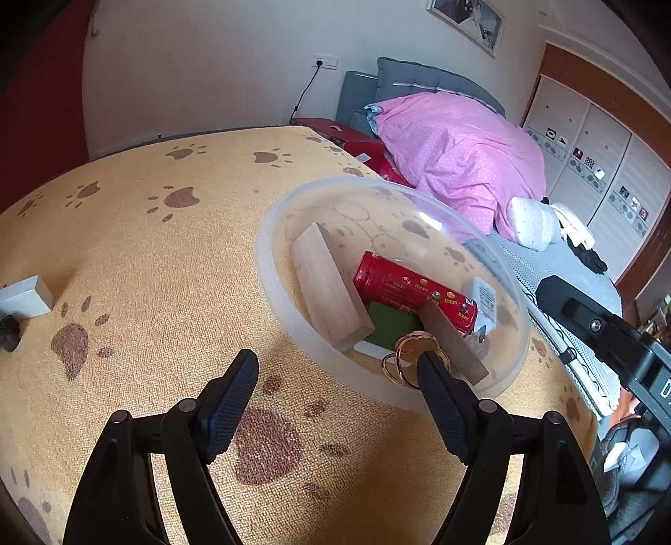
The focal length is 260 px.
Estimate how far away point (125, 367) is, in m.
0.110
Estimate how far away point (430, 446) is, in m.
0.124
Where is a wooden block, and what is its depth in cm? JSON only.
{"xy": [339, 317], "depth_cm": 14.0}
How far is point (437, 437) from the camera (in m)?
0.128
